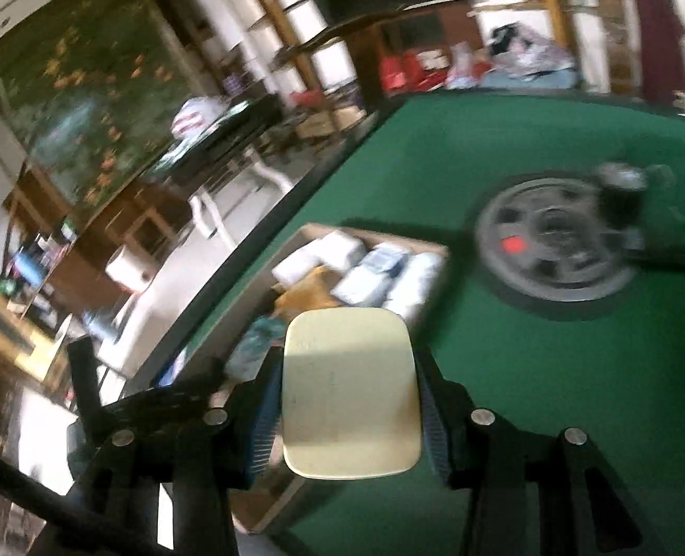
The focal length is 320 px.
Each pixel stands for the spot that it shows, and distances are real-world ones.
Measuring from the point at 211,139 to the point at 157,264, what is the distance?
133.9 centimetres

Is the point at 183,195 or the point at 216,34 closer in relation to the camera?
the point at 183,195

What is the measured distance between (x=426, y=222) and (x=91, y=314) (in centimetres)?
254.7

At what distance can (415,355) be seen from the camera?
10.8 centimetres

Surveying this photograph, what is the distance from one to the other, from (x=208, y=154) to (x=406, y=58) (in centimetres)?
154.6

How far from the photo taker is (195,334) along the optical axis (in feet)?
1.35

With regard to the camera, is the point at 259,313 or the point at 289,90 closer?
the point at 259,313

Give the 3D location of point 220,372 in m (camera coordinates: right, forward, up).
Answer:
(-0.139, 0.337, -0.107)

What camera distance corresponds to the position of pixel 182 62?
7.442 ft

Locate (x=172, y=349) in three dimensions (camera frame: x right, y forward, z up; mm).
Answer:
(-240, 403, -100)

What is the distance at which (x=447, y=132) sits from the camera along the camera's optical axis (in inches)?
19.47

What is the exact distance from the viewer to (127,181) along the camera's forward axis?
222.1 centimetres

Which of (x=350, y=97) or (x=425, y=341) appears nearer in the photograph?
(x=425, y=341)

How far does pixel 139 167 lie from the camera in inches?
89.64

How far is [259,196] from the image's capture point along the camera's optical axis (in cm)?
231.4

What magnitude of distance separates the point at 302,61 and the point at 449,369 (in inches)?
112.69

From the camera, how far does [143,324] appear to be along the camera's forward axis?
1883mm

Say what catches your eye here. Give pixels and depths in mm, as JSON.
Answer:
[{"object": "cream case", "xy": [350, 392], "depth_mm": 99}, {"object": "grey disc", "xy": [557, 240], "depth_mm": 272}]
